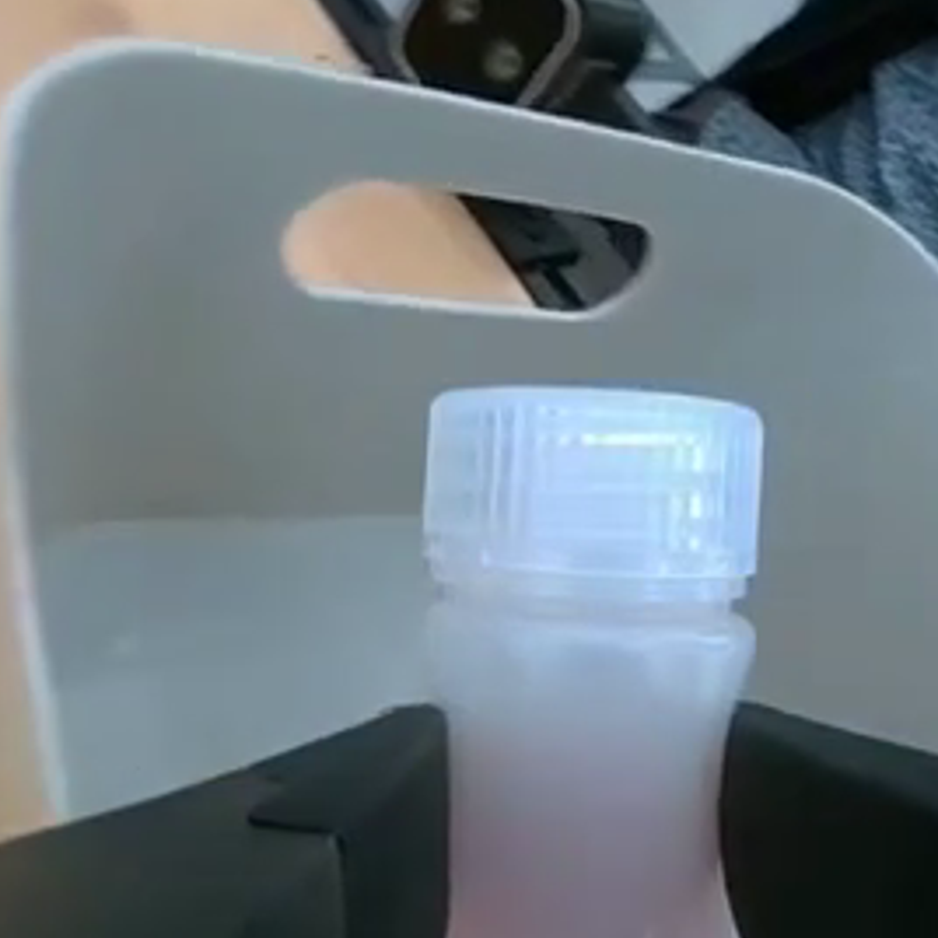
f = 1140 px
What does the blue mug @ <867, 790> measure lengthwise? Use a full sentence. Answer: I can't find the blue mug in this picture.
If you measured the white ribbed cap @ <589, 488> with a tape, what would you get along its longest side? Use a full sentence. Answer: At full length, the white ribbed cap @ <589, 488> measures close to 29 millimeters.
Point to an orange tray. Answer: This image doesn't seem to have an orange tray in it.
